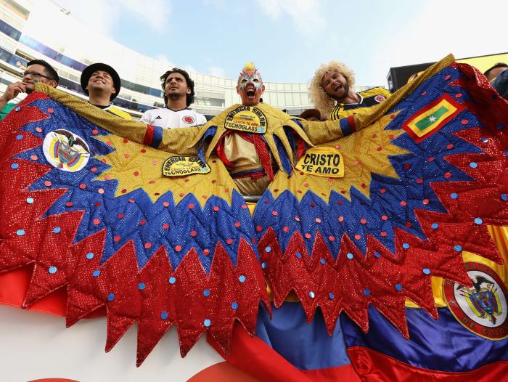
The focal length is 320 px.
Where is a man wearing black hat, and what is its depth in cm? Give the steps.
Pixel: (102, 87)
Edge pixels: (90, 65), (123, 118)
Span in the image = √((123 − 90)² + (118 − 65)²) = 62 px
Physical span ≈ 39.3 cm
Distance from the camera = focal length × physical span ÷ span in the image = 320 × 39.3 ÷ 62 = 202.8 cm
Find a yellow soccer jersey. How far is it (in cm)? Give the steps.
Pixel: (362, 104)
Edge pixels: (329, 117), (387, 91)
Span in the image = √((387 − 329)² + (117 − 91)²) = 64 px
Physical span ≈ 40.3 cm
Distance from the camera = focal length × physical span ÷ span in the image = 320 × 40.3 ÷ 64 = 201.5 cm
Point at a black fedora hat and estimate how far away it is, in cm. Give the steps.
Pixel: (104, 69)
Edge pixels: (82, 72), (120, 83)
Span in the image = √((120 − 82)² + (83 − 72)²) = 40 px
Physical span ≈ 25.4 cm
Distance from the camera = focal length × physical span ÷ span in the image = 320 × 25.4 ÷ 40 = 203.2 cm
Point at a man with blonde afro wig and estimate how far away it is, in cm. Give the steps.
Pixel: (341, 92)
Edge pixels: (310, 83), (381, 102)
Span in the image = √((381 − 310)² + (102 − 83)²) = 73 px
Physical span ≈ 50.6 cm
Distance from the camera = focal length × physical span ÷ span in the image = 320 × 50.6 ÷ 73 = 221.8 cm
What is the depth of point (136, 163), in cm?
131.0
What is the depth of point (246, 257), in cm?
106.8
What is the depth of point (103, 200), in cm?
114.2
